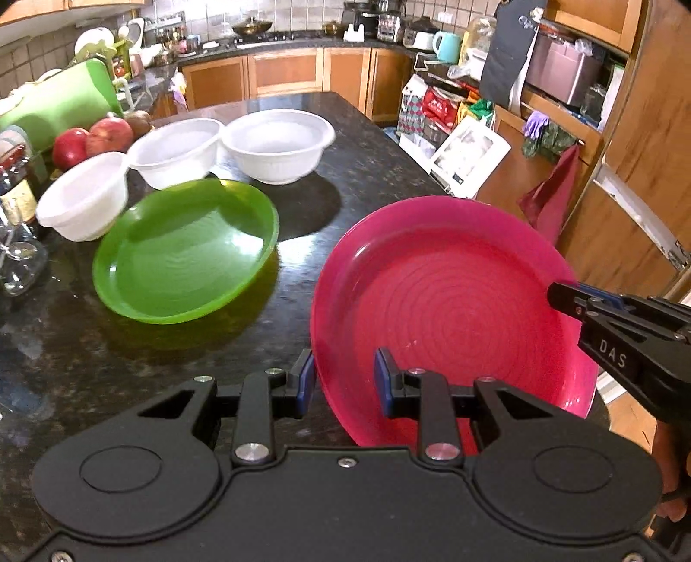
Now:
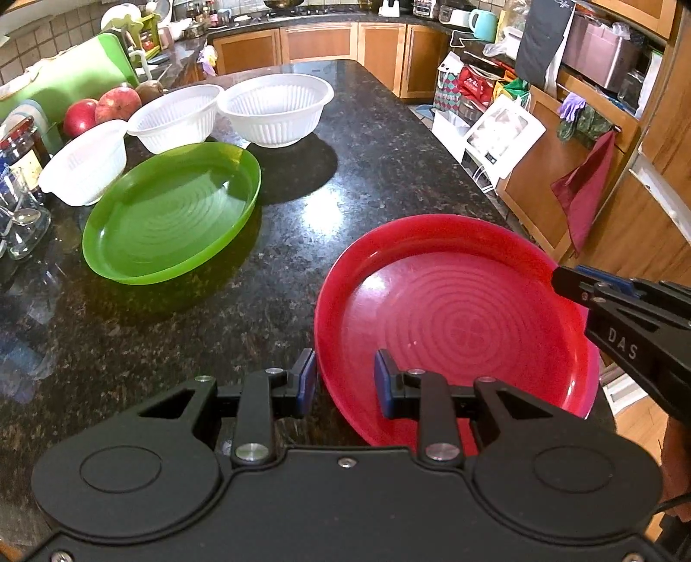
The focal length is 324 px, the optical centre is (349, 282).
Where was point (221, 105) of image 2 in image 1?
[226, 142]
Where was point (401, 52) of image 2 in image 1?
[365, 77]
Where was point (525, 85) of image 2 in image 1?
[490, 105]
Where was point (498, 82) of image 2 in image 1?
[462, 103]
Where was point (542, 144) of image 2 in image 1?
[507, 162]
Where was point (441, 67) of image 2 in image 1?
[404, 90]
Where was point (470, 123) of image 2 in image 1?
[435, 145]
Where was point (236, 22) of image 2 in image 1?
[205, 49]
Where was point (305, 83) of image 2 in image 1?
[306, 121]
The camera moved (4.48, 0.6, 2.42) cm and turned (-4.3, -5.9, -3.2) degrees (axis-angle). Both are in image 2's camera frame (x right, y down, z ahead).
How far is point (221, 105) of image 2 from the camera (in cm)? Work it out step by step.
Same point in image 1: (226, 142)
Lens distortion: too large to triangulate
Estimated depth ≈ 29.6 cm
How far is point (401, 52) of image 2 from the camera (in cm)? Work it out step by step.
Same point in image 1: (365, 77)
Lens distortion: too large to triangulate
Estimated depth ≈ 228.1 cm
